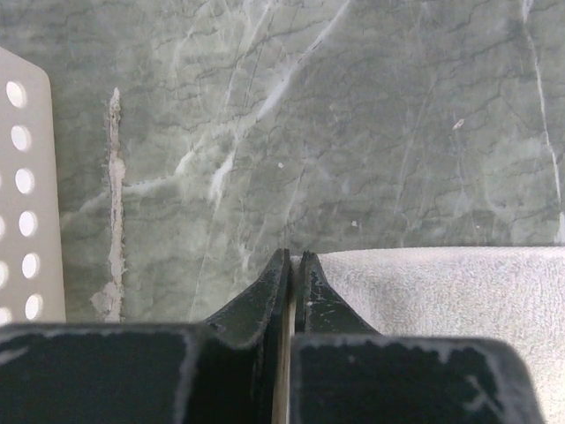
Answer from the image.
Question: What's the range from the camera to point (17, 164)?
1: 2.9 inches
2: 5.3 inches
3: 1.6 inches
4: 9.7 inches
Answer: 2: 5.3 inches

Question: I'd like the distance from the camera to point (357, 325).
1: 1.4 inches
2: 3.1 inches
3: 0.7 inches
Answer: 2: 3.1 inches

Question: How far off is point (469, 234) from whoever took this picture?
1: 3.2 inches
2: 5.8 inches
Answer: 2: 5.8 inches

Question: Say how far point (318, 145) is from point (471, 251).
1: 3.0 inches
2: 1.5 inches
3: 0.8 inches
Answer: 1: 3.0 inches

